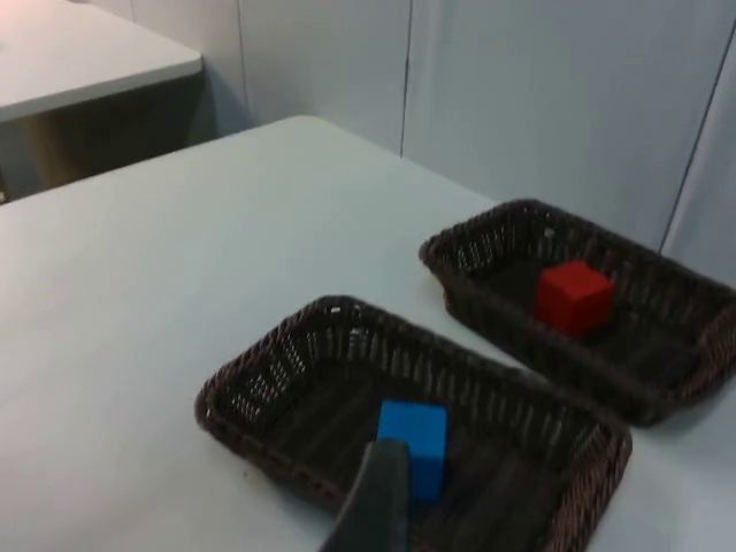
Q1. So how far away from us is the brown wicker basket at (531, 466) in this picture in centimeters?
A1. The depth is 54.8 cm.

